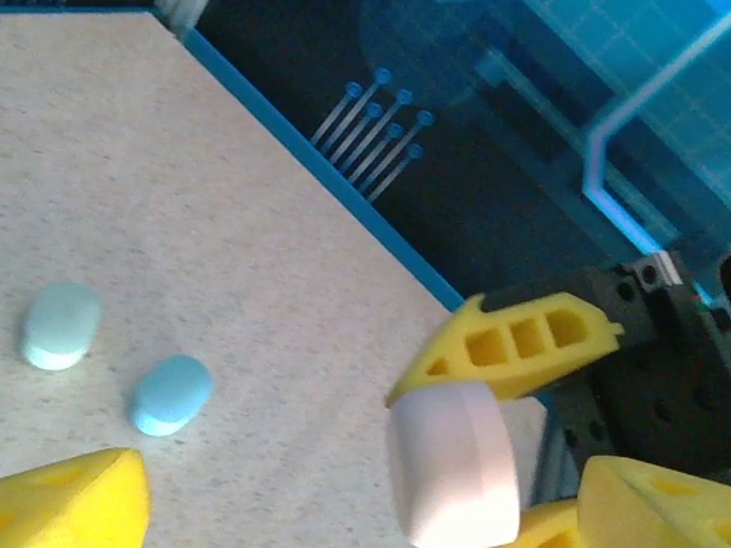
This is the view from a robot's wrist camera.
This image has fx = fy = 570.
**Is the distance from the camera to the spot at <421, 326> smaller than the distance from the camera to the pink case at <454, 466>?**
No.

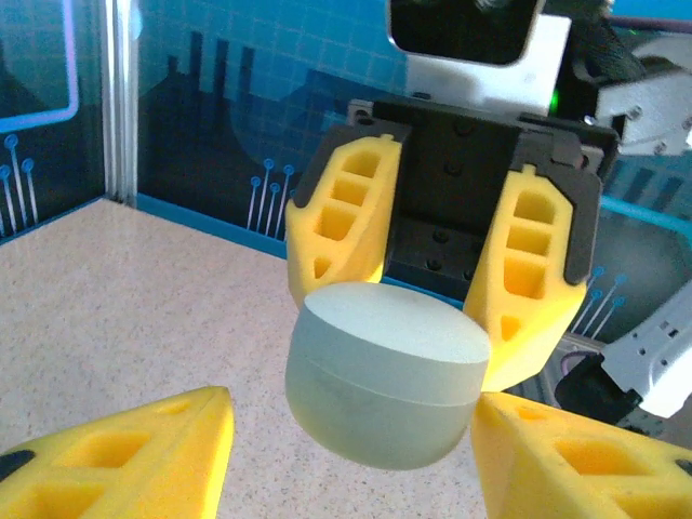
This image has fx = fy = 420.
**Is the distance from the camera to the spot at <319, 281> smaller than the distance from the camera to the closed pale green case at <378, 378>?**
No.

